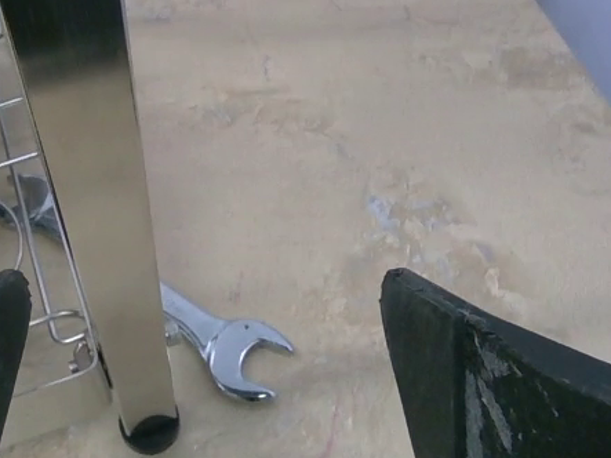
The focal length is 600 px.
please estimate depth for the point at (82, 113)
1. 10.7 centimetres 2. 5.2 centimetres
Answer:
1. 10.7 centimetres
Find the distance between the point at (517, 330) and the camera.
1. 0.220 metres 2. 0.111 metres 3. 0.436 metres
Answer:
2. 0.111 metres
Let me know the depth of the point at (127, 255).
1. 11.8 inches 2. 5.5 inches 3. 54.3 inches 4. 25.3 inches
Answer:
2. 5.5 inches
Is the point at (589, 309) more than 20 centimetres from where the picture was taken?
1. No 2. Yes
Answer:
2. Yes
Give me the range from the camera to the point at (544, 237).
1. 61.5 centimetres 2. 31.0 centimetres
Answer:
2. 31.0 centimetres
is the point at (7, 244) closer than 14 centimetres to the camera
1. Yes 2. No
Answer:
2. No
